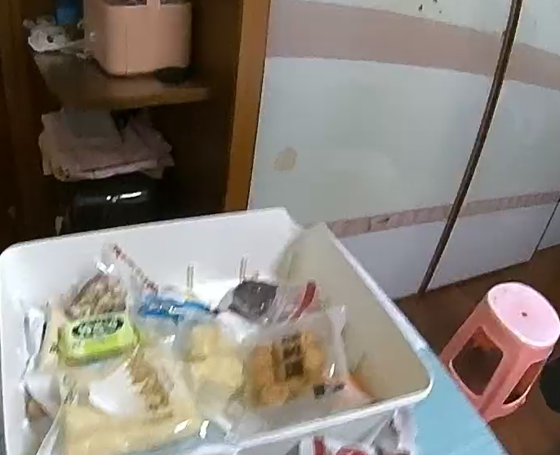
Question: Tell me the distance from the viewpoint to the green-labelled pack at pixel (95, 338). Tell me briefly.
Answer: Maybe 0.389 metres.

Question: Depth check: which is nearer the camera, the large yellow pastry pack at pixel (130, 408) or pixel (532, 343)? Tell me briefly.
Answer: The large yellow pastry pack at pixel (130, 408), it seems.

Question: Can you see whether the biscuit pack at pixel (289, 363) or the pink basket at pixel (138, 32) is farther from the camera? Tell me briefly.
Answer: Farther: the pink basket

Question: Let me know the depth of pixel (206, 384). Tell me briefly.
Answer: 0.387 metres or so.

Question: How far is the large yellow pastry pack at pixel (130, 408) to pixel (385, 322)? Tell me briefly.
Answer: 0.227 metres

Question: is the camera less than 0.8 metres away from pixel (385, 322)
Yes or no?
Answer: yes

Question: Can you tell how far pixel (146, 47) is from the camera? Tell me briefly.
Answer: Approximately 0.928 metres.

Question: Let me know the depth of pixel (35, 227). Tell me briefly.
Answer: 1.473 metres, roughly.

